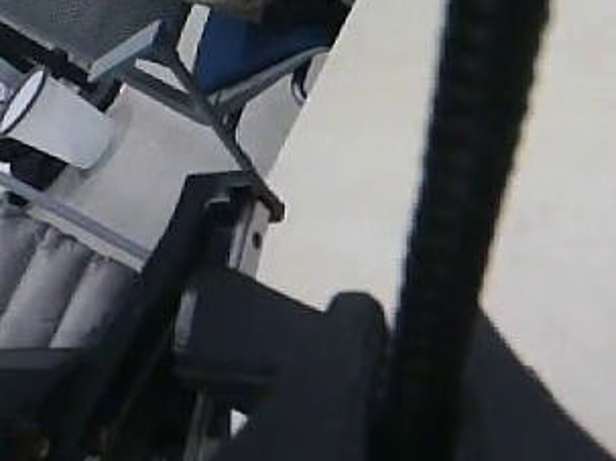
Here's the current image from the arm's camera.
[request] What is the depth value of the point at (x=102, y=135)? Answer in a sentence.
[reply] The z-distance from the camera to the point at (x=102, y=135) is 2.60 m.
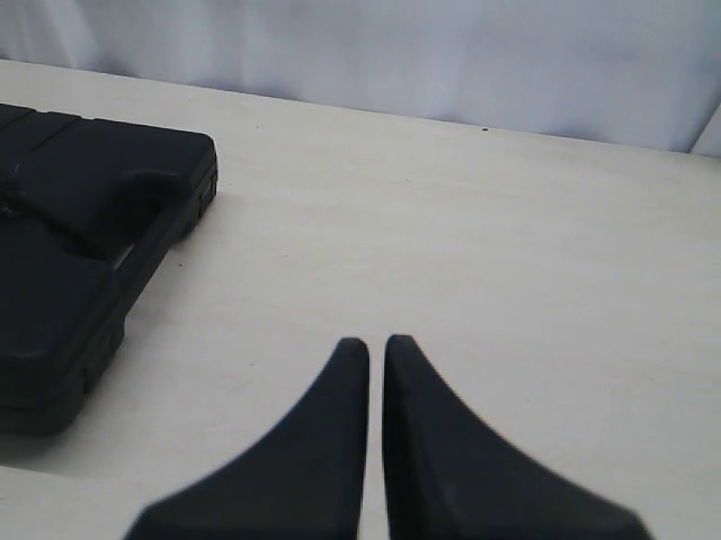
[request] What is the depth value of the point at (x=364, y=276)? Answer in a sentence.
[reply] The z-distance from the camera to the point at (x=364, y=276) is 0.42 m.
